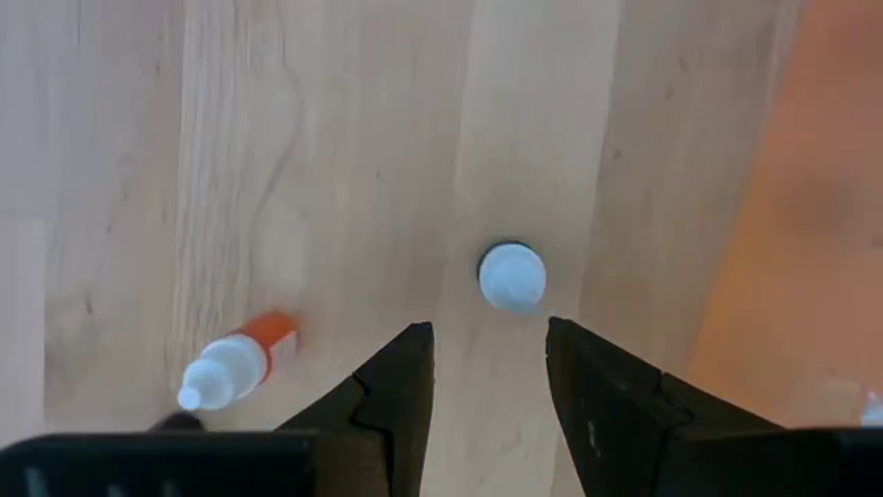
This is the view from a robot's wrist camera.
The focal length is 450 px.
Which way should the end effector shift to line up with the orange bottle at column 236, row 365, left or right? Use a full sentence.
In this image, the orange bottle at column 236, row 365 sits on the gripper's left.
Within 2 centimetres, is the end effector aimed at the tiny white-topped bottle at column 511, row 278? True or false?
true
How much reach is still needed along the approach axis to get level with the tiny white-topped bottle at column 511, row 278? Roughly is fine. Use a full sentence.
Measured along the approach axis, the fingertips are short of the tiny white-topped bottle at column 511, row 278 by 2 centimetres.
